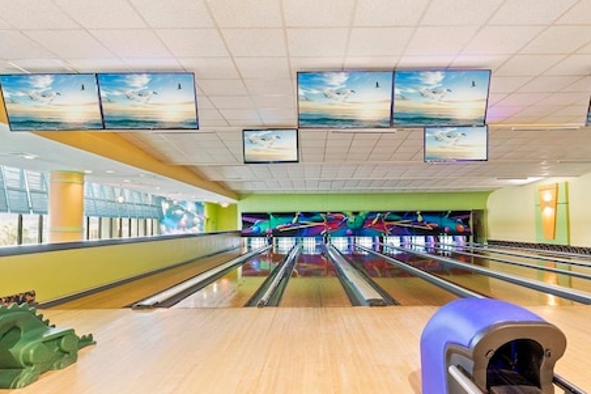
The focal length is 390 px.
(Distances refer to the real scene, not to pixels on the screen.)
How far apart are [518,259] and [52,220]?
36.4 feet

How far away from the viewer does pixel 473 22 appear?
2995mm

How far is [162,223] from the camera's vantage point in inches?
782

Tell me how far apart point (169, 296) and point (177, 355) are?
280 cm

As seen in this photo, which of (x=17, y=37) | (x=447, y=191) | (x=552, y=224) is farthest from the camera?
(x=447, y=191)

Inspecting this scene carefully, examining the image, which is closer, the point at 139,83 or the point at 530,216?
the point at 139,83

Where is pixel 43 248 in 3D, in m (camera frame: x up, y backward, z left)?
(-0.66, -5.09, 3.19)

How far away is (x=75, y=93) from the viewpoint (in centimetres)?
400

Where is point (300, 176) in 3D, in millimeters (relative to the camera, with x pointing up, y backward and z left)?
(572, -11312, -142)

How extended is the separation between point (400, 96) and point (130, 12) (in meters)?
2.46

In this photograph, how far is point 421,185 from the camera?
13.7m

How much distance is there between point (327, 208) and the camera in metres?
17.0

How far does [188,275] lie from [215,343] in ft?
16.9

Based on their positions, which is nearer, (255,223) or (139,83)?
(139,83)

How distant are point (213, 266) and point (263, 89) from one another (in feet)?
21.4

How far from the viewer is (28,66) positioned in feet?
12.5

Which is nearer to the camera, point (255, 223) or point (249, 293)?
point (249, 293)

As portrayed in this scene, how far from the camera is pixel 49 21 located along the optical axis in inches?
120

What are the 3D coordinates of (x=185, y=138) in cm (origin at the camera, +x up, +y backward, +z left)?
(92, -645, 176)

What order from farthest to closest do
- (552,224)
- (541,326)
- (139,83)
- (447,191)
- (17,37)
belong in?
1. (447,191)
2. (552,224)
3. (139,83)
4. (17,37)
5. (541,326)

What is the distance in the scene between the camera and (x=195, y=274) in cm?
839

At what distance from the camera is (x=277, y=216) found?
17.6 metres

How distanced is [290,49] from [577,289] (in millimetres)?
5374
